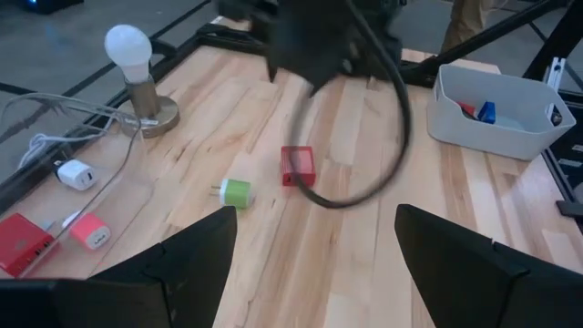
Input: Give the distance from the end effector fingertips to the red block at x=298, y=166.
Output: About 316 millimeters
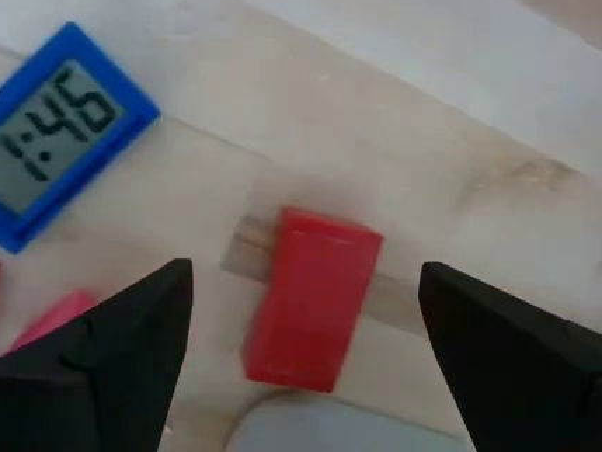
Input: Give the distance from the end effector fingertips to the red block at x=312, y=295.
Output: About 44 millimeters
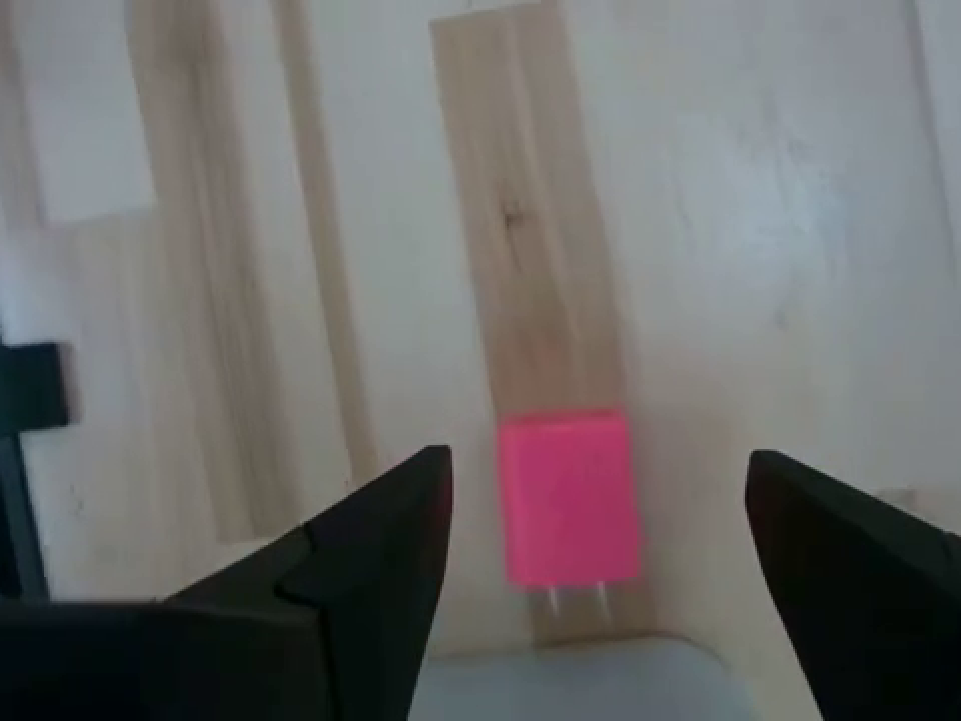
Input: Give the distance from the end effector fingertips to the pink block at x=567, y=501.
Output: About 45 millimeters
